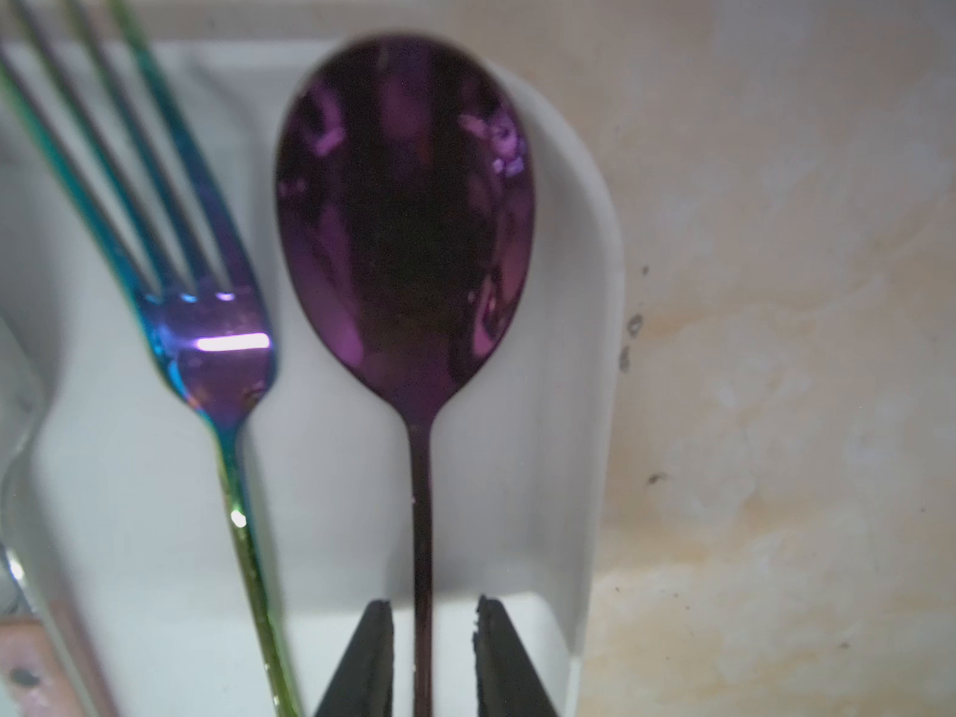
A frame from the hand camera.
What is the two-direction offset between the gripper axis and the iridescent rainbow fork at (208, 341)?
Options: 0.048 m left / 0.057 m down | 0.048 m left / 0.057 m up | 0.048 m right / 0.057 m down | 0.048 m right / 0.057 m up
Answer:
0.048 m left / 0.057 m up
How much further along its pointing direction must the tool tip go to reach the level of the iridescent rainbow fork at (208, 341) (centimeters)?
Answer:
0.7 cm
